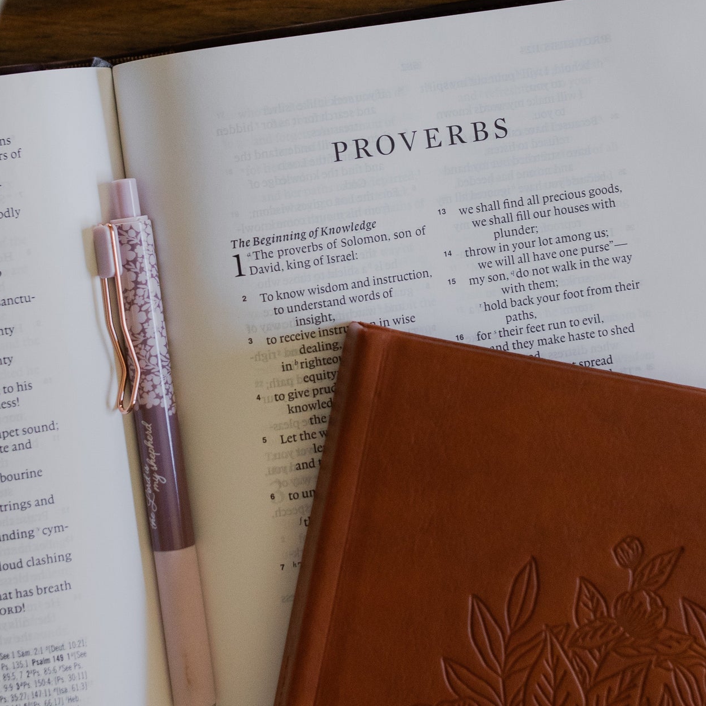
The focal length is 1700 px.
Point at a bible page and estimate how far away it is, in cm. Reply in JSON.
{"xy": [425, 241], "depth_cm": 42.1}
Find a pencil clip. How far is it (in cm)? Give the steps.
Location: (116, 316)
Edges: (103, 225), (128, 411)
Apparent span = sqrt((128 - 103)**2 + (411 - 225)**2) = 188 px
Physical span ~ 4.6 cm
Distance = focal length * physical span / apparent span = 1700 * 4.6 / 188 = 41.6 cm
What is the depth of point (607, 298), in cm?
42.1
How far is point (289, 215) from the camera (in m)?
0.419
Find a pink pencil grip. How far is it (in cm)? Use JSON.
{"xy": [187, 629], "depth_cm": 41.7}
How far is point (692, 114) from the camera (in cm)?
42.2
